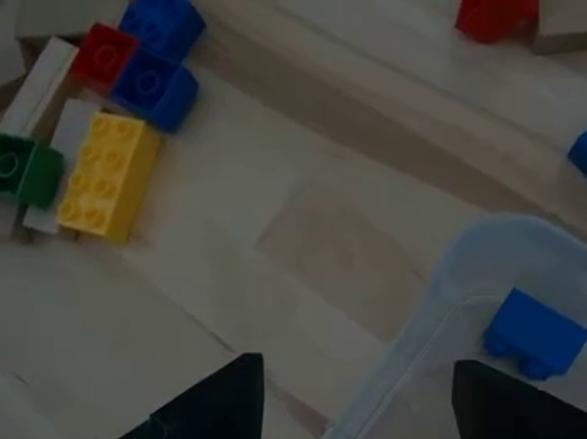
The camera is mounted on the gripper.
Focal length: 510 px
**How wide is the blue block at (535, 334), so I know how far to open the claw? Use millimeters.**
approximately 32 millimeters

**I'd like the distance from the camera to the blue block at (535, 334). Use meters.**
approximately 0.192 meters

